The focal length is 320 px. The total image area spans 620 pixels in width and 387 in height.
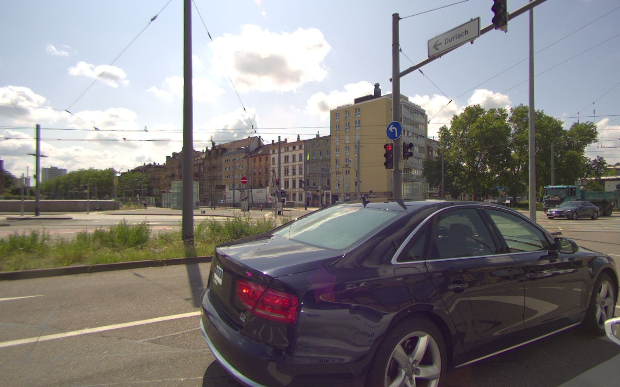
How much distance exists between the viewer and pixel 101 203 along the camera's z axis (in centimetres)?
4254

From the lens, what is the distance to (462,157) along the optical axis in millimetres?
62699

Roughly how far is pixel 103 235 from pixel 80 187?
33.7m

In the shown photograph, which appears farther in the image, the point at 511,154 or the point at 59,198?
the point at 511,154

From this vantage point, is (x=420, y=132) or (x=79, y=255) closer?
(x=79, y=255)

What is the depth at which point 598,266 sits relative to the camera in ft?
12.4

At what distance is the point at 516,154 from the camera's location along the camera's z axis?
63709 millimetres

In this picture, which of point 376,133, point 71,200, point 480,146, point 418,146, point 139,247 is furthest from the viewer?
point 418,146

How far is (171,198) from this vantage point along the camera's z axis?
50.6m

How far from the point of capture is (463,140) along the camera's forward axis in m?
65.3

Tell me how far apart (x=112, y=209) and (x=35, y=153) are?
1260 cm

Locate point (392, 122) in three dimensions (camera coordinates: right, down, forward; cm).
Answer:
(263, -233, 1042)

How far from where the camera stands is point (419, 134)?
7712cm

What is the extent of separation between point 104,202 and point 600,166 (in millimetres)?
87034

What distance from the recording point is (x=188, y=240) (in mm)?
8213

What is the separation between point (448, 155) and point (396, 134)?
59653 millimetres

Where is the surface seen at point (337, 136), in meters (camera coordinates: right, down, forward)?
(6.11, -13.57, 76.00)

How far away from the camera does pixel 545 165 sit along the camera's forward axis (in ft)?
192

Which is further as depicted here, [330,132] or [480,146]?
[330,132]

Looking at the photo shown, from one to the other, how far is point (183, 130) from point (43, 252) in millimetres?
4122

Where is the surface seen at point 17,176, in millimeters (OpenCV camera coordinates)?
(-25027, -1608, 26970)

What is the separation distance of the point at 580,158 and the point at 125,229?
78667mm

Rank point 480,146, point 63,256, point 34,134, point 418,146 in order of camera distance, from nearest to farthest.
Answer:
point 63,256 < point 34,134 < point 480,146 < point 418,146
